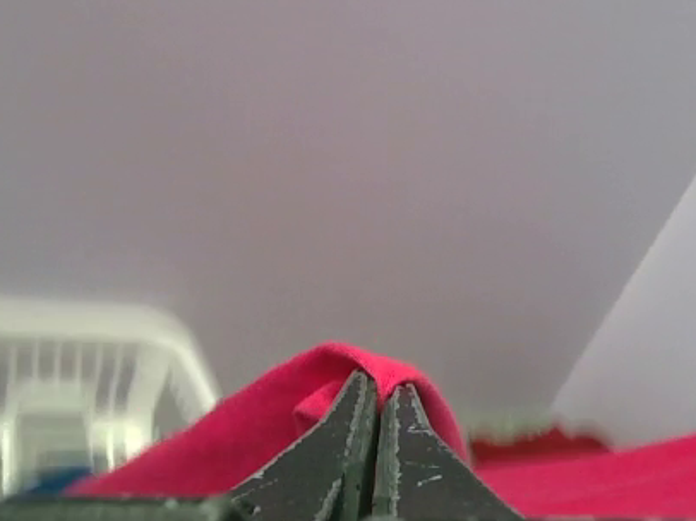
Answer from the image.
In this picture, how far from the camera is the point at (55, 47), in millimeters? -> 577 mm or so.
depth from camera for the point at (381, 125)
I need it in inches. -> About 28.5 in from the camera.
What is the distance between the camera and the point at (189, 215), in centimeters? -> Approximately 69.9 cm.
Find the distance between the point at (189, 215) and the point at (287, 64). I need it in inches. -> Somewhere around 7.1 in.
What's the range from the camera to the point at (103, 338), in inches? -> The camera is 28.3 in from the point at (103, 338).
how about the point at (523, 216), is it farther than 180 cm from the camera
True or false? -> False
